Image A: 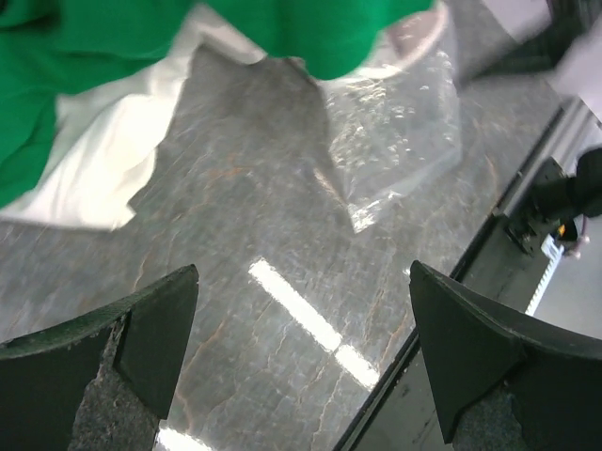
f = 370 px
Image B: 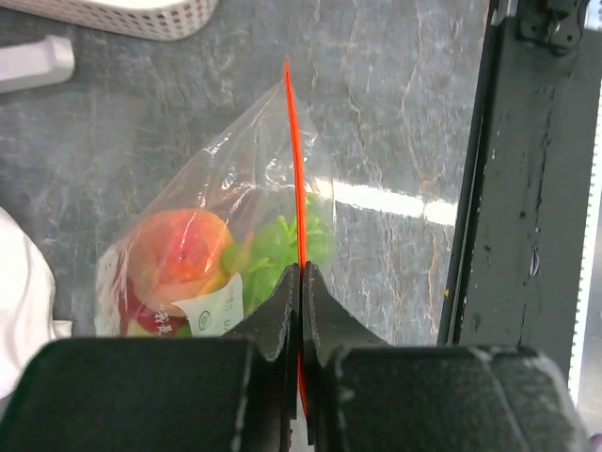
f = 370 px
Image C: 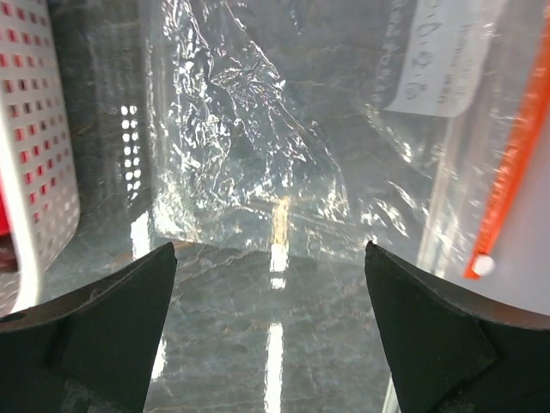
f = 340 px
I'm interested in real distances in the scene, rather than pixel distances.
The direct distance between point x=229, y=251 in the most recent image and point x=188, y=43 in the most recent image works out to 5.9 in.
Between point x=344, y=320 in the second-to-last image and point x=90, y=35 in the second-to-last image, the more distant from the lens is point x=90, y=35 in the second-to-last image.
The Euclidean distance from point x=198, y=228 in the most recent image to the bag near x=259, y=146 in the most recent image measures 3.1 in.
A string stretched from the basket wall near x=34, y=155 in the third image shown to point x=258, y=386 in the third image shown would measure 10.5 in.
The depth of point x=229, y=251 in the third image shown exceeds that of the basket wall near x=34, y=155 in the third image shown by 3.4 in.
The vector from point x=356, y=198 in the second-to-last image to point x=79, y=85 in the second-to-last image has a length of 11.1 in.
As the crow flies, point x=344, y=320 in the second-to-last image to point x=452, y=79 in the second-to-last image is 14.4 in.
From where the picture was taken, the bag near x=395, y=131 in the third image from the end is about 21.1 in away.
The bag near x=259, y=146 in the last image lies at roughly 9.2 in from the camera.
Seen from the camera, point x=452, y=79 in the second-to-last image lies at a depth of 14.9 in.
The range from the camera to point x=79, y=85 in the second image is 13.5 in.
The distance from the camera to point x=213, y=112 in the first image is 17.2 in.
